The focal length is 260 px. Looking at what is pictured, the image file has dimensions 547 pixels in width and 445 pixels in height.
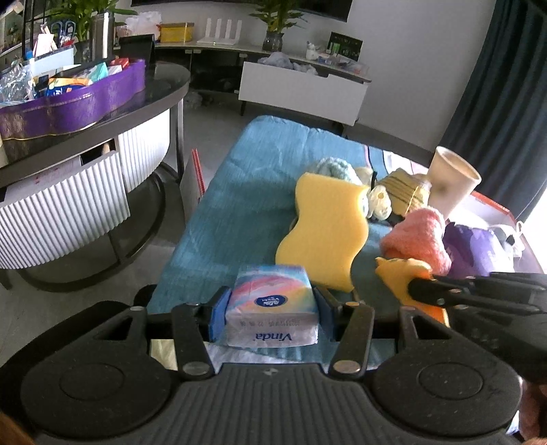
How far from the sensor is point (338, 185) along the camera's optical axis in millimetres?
222

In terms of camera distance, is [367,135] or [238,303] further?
[367,135]

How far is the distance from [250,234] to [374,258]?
0.444ft

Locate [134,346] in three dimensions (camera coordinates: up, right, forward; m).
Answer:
(-0.037, -0.045, 0.068)

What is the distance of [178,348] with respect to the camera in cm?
6.7

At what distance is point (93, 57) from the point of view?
386mm

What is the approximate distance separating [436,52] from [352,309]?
1.745 meters

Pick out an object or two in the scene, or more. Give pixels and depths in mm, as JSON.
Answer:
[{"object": "pastel Vinda tissue pack", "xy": [272, 308], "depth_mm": 120}, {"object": "purple tray", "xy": [78, 98], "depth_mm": 212}, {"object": "wavy yellow sponge", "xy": [324, 236], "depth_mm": 204}, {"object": "blue cloth", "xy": [225, 211], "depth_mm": 267}, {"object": "white cabinet", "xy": [300, 89], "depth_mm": 1018}, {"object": "beige paper cup", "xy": [450, 185], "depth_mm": 286}]

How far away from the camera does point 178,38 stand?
3.380ft

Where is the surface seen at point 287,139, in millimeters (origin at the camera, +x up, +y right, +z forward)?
(162, 26, 421)

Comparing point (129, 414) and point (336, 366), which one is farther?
point (336, 366)

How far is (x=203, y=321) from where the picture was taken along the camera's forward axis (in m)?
0.094

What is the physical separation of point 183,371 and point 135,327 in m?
0.032

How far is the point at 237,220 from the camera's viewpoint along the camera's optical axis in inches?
10.24

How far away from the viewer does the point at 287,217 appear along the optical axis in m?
0.277

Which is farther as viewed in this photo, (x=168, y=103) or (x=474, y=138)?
(x=474, y=138)

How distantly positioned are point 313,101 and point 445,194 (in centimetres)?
93.9

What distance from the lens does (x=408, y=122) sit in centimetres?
141.4
